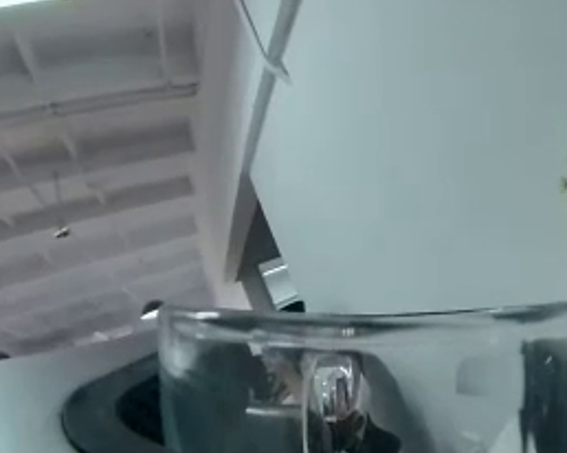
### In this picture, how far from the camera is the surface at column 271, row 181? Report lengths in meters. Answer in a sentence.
The depth at the surface at column 271, row 181 is 1.87m.

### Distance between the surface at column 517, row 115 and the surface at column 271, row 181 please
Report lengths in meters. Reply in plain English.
Straight-line distance, the surface at column 517, row 115 to the surface at column 271, row 181: 1.48m.

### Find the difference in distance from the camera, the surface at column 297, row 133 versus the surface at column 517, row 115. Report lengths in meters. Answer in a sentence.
The distance from the camera to the surface at column 297, row 133 minus the distance to the surface at column 517, row 115 comes out to 0.90m.

